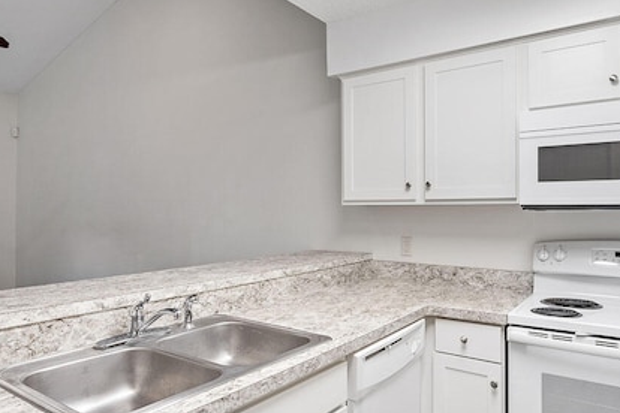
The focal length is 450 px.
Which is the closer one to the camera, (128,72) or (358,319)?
(358,319)

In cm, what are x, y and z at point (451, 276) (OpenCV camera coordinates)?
(79, 39, 251)

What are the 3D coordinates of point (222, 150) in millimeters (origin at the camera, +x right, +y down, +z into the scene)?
(-706, -451, 3620)

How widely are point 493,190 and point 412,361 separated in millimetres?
872

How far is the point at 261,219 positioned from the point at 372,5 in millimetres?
1652

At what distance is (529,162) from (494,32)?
2.04 feet

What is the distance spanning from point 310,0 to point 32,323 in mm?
1920

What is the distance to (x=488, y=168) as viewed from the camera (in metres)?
2.12

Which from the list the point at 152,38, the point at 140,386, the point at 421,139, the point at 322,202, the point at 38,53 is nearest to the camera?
the point at 140,386

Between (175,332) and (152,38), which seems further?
(152,38)

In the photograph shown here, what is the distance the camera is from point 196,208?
12.4 feet

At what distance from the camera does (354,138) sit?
254 cm

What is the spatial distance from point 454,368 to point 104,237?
3.84 meters

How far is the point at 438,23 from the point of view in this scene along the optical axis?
7.29ft

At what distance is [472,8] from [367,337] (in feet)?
5.27

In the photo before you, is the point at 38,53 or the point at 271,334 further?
the point at 38,53

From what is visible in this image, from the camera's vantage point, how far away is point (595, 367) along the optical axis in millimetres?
1638

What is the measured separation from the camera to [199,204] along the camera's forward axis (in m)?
3.76

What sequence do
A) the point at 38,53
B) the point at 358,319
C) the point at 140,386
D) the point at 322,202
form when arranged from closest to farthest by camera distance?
the point at 140,386, the point at 358,319, the point at 322,202, the point at 38,53

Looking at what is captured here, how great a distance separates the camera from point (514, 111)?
6.73 feet

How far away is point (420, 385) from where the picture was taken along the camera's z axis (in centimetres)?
198

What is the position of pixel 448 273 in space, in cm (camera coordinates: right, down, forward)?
(77, 37, 252)

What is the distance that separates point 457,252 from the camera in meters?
2.51
